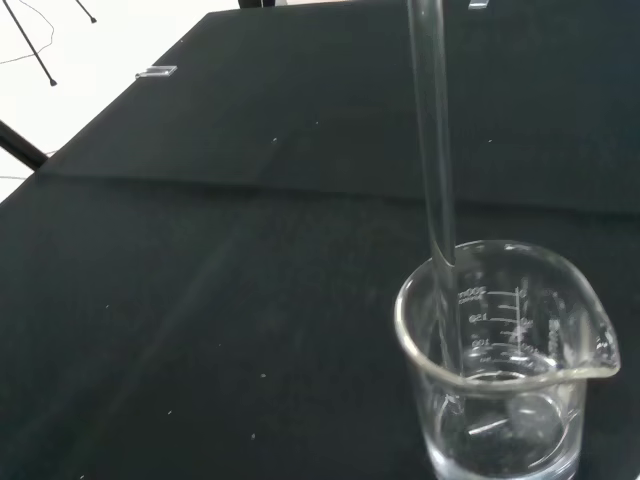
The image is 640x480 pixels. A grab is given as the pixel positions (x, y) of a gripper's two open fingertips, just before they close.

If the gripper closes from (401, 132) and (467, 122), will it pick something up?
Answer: Yes

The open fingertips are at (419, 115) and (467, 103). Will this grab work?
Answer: Yes

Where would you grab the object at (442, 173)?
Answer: [[410, 104], [475, 108]]

